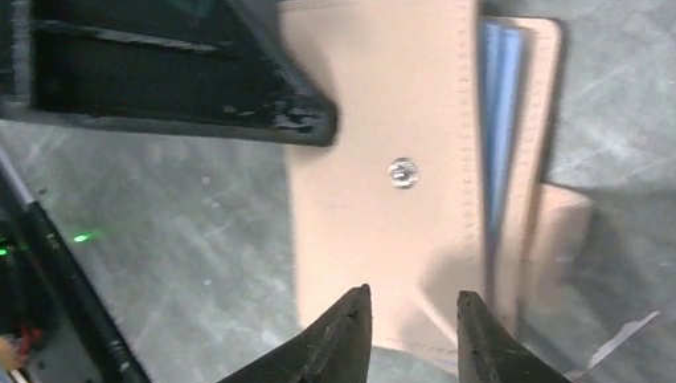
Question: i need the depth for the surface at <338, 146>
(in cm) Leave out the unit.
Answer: 18.3

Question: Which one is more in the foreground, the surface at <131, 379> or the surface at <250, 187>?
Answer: surface at <250, 187>

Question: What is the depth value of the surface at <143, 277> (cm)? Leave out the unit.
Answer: 29.3

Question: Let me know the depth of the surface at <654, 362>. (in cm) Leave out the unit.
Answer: 13.2

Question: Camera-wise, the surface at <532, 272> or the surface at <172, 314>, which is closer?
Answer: surface at <532, 272>

